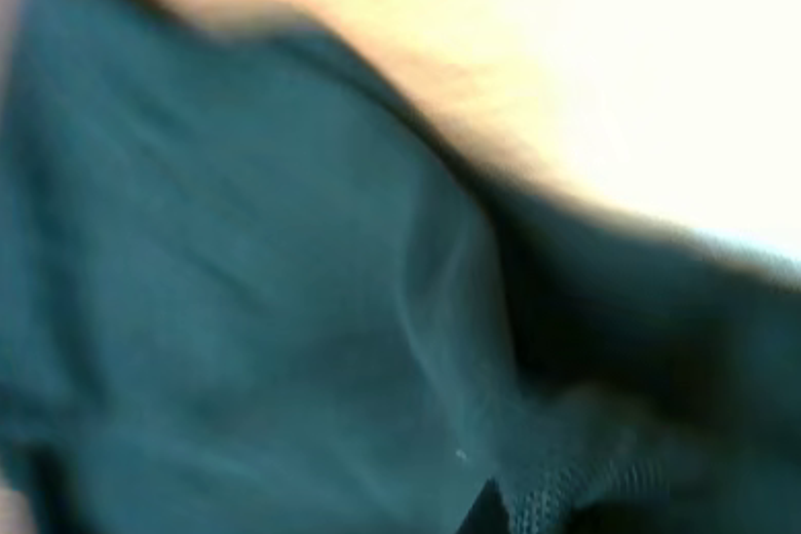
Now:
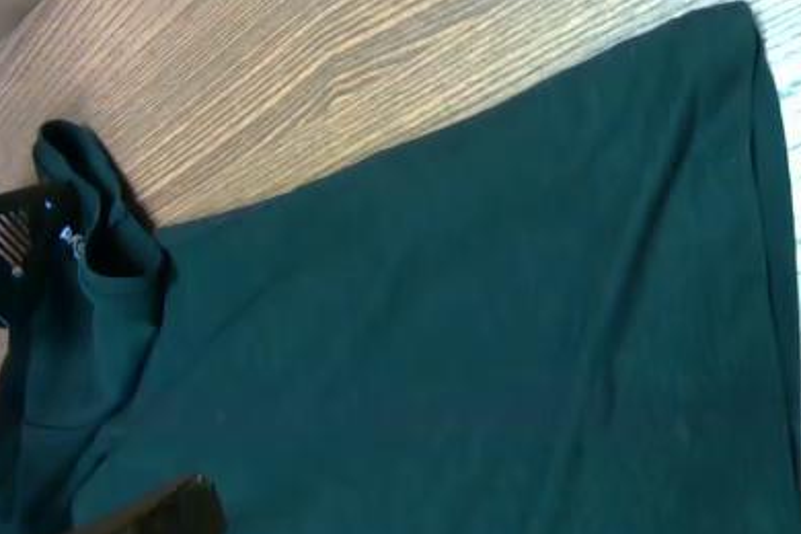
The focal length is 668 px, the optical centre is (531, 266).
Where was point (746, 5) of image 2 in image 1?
out of view
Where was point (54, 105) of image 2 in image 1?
out of view
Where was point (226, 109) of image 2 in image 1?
out of view
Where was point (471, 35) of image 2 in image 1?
out of view
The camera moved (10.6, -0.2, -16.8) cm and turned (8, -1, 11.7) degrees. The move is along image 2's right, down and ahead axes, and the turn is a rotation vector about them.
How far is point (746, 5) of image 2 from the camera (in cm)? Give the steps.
In image 1: out of view, so can't triangulate
Estimated depth ≈ 23.7 cm
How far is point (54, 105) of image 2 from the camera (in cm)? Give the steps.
In image 1: out of view, so can't triangulate
Estimated depth ≈ 43.6 cm
